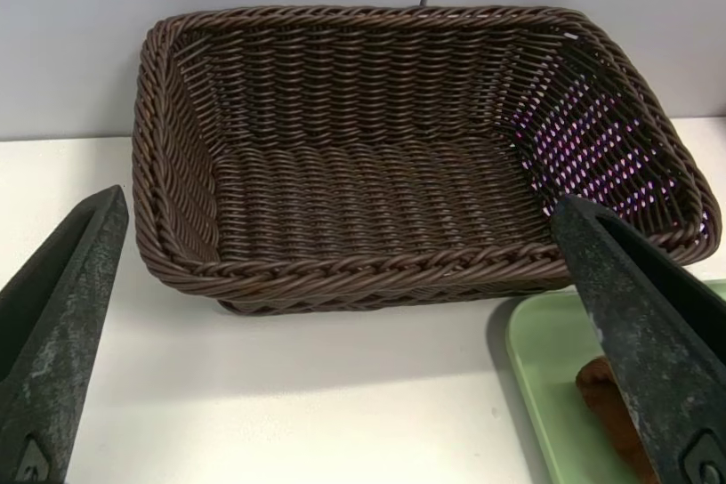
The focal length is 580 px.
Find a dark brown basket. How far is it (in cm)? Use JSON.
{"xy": [367, 139], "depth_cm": 42.6}
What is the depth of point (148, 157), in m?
0.286
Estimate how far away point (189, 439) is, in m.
0.306
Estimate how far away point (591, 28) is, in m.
0.371
